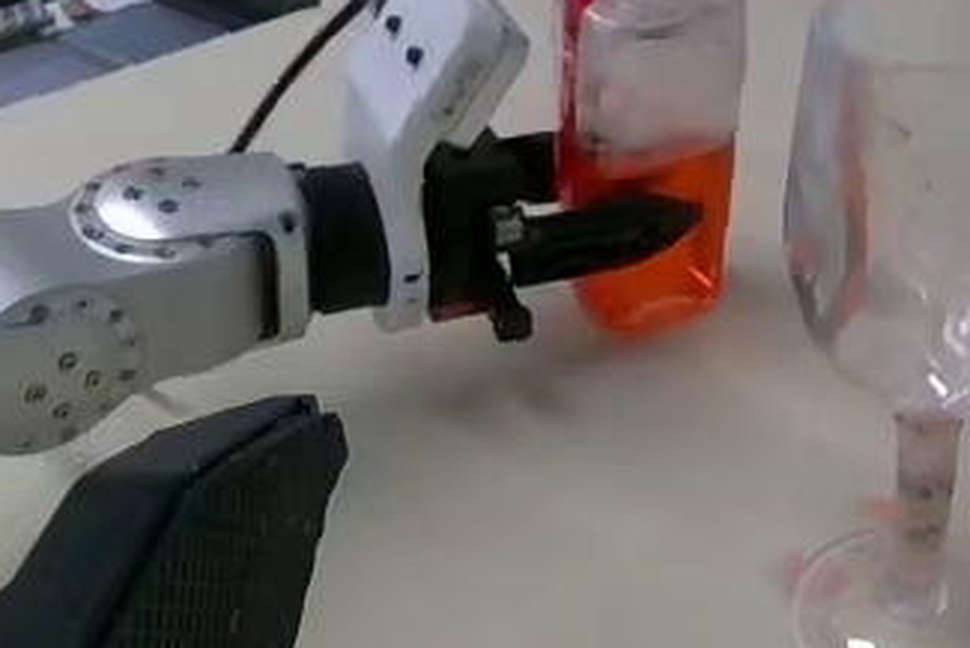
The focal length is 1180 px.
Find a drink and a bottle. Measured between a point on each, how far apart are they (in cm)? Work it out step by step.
Drink: at (643, 300), depth ≈ 42.6 cm
Bottle: at (649, 10), depth ≈ 35.3 cm
Offset in the image plane ≈ 8.5 cm
Depth offset = 42.6 - 35.3 = 7.3 cm
Distance = √(offset in the image plane² + depth offset²) = √(8.5² + 7.3²) = 11.2 cm
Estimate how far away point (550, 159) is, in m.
0.408
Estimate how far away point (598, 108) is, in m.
0.373
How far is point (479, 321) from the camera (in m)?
0.457
